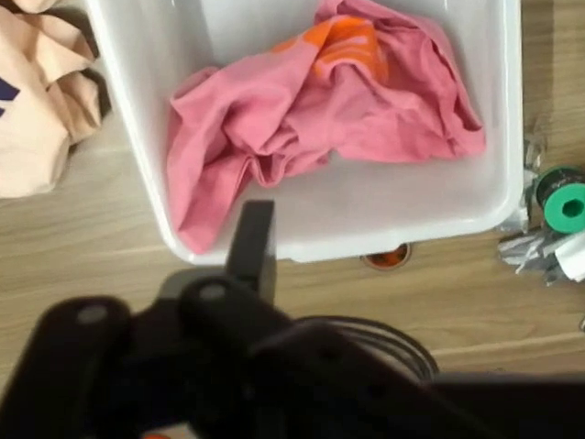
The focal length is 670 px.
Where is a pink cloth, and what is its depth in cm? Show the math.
Pixel: (354, 91)
Edge pixels: (168, 156), (452, 54)
Span in the image = sqrt((452 - 168)^2 + (156 - 54)^2) = 302 px
Real span ≈ 22.9 cm
Depth = focal length * real span / span in the image = 670 * 22.9 / 302 = 50.8 cm
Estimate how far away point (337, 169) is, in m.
0.564
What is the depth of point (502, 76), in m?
0.454
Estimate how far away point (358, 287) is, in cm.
65.5
